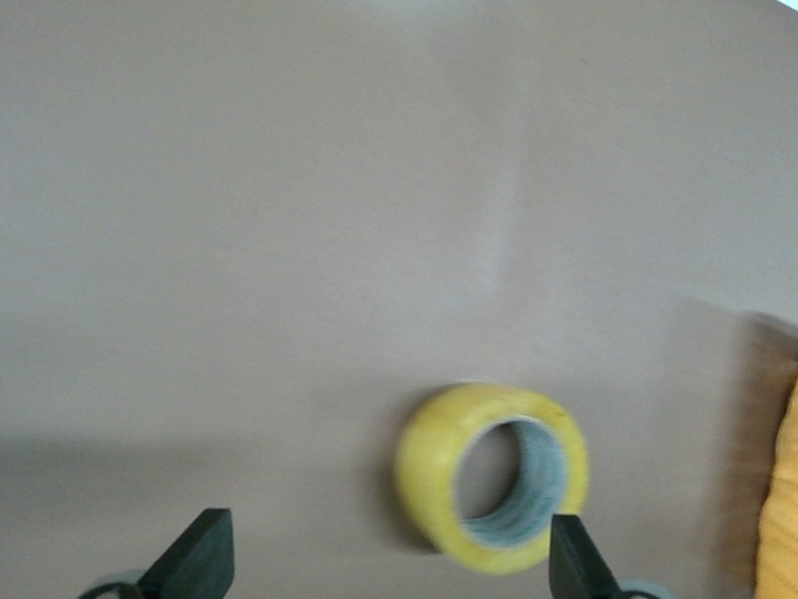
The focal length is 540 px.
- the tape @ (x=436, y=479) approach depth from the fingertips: 13.0 cm.
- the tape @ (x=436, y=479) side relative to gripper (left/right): Right.
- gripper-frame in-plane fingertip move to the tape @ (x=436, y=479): 1.6 cm right, then 2.7 cm down.
